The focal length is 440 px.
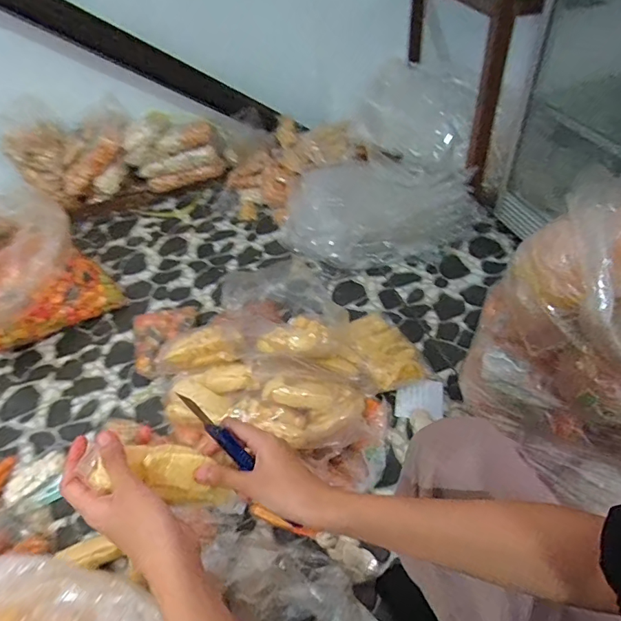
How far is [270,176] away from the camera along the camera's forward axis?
1.282 metres

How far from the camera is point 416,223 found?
3.548ft

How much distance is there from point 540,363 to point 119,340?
0.898 meters

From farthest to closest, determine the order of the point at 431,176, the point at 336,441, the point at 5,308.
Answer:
the point at 431,176
the point at 5,308
the point at 336,441

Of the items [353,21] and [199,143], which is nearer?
[353,21]

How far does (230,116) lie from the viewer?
127.0 cm

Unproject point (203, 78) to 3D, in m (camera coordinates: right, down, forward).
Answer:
(-0.293, -0.637, 1.208)

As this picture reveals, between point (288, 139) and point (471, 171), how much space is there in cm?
53.1

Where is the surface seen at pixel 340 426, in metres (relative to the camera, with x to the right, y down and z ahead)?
(0.050, 0.193, 0.732)

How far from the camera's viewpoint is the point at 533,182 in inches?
38.61

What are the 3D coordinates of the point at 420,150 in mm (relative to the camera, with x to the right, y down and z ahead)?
(283, -410, 1128)

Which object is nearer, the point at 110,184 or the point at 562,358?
the point at 562,358

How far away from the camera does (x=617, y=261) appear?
44.0 cm

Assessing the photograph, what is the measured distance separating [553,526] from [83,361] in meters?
0.991

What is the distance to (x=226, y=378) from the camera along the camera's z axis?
797mm

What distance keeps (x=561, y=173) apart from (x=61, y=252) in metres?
1.126

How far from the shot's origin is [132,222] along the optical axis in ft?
4.266

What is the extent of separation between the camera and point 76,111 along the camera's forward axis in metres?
1.235

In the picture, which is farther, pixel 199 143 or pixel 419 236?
pixel 199 143

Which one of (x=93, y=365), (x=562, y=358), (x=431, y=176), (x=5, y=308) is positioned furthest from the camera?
(x=431, y=176)

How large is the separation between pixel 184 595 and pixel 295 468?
0.391 feet

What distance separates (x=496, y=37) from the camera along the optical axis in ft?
2.697

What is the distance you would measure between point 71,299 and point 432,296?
851mm
